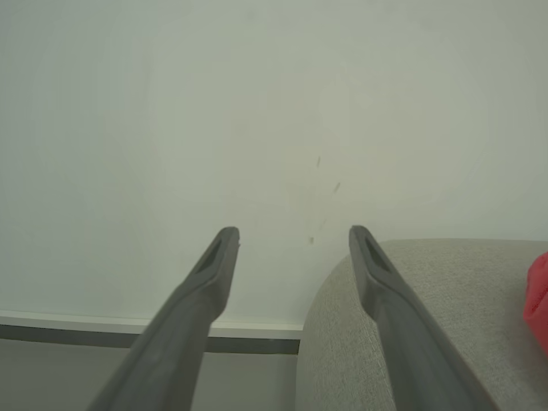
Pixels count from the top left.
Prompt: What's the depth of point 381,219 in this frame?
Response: 40.6 cm from the camera.

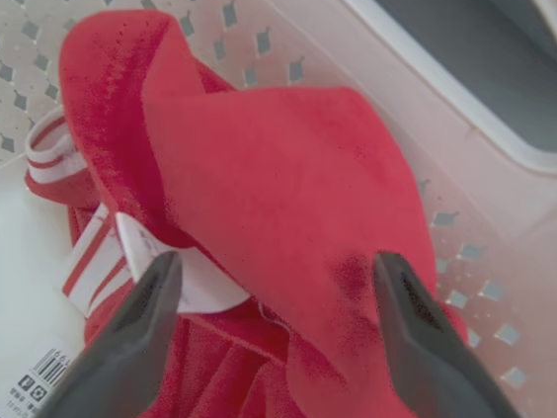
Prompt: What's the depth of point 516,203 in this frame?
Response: 11.7 cm from the camera.

